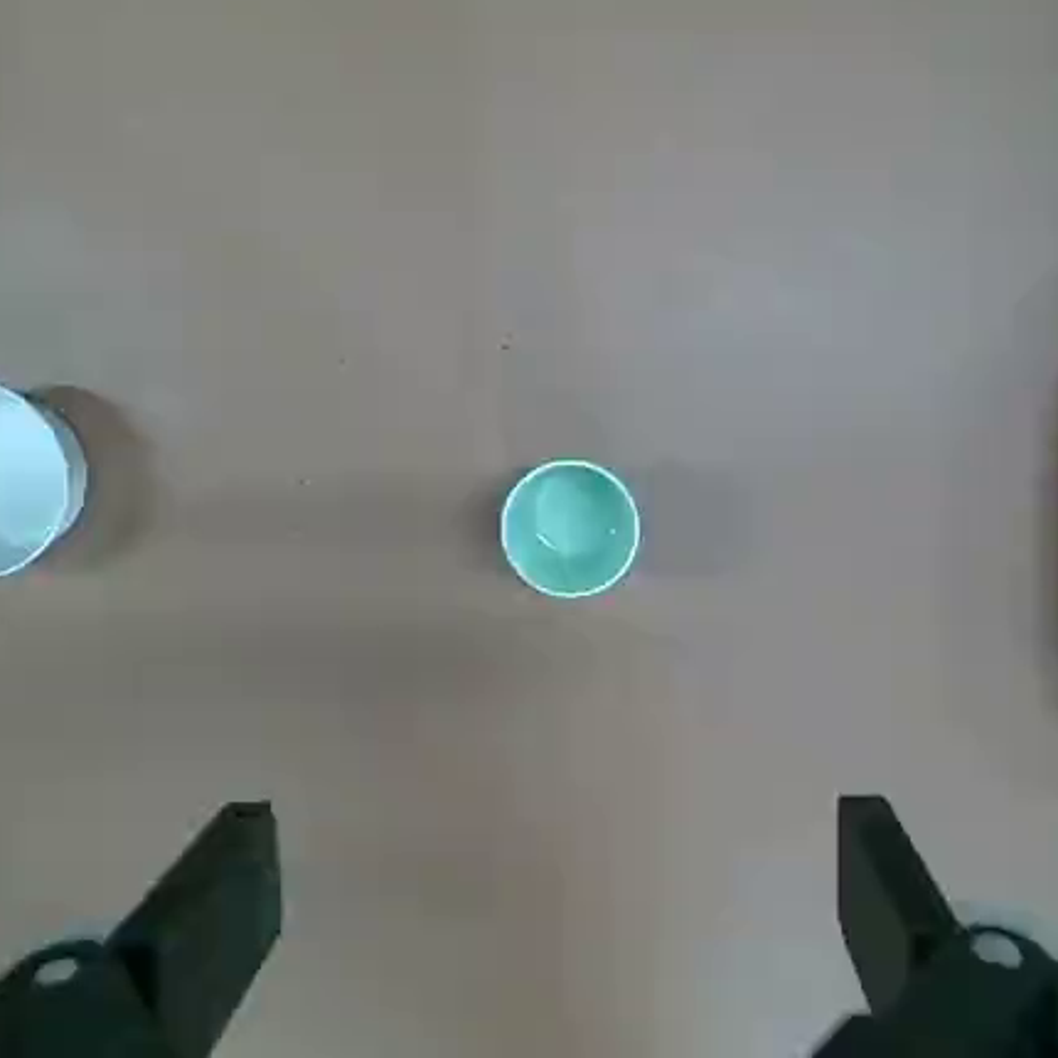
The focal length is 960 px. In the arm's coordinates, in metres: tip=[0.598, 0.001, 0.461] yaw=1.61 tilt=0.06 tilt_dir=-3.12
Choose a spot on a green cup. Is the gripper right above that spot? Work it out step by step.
Green cup: pixel (569, 517)
Spot straight below the gripper: (606, 521)
Error right in the image ≈ -0.023 m
Error up in the image ≈ 0.001 m
Image right, in the arm's axes = (cos(yaw), sin(yaw)) = (cos(1.61), sin(1.61)) = (-0.039, 0.999)
Image up, in the arm's axes = (-sin(yaw), cos(yaw)) = (-0.999, -0.039)
Move = error right · image right + error up · image up = -0.023 · (-0.039, 0.999) + 0.001 · (-0.999, -0.039) = (0.000, -0.023) m
Target = tip + move = (0.598, 0.001) + (0.000, -0.023) = (0.598, -0.022) m
Length of the move = √(0.000² + (-0.023)²) = 0.023 m
Lined up (within 0.02 m)? 0.023 ≥ 0.02, so no
